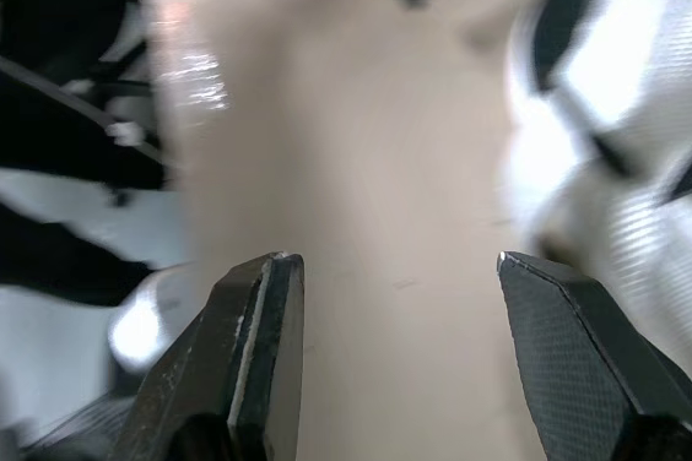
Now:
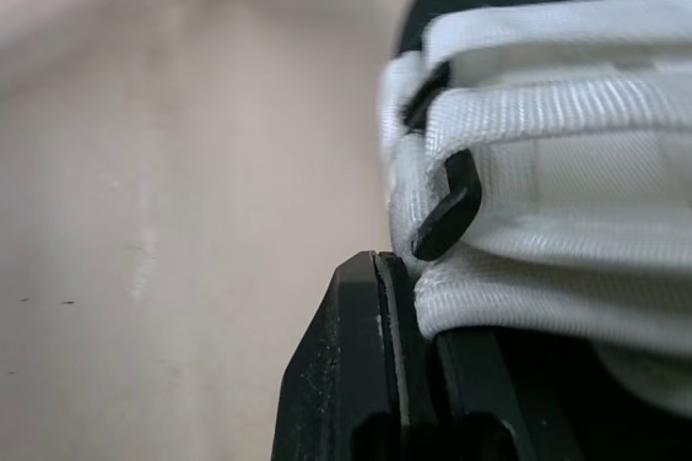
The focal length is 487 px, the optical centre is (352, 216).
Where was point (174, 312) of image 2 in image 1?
hidden
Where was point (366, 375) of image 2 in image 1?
on the gripper
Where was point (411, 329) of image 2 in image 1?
on the gripper
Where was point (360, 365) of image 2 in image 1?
on the gripper
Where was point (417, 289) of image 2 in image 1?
moved
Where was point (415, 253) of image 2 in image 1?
on the gripper
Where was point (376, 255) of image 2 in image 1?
on the gripper
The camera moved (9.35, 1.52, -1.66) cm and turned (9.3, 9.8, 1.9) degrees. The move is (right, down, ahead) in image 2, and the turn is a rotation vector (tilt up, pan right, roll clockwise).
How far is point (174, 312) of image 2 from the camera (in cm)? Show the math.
In image 1: hidden, so can't triangulate
Estimated depth ≈ 14.1 cm
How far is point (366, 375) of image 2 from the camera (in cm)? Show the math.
In image 1: it moves with the camera, so can't triangulate
Estimated depth ≈ 5.8 cm
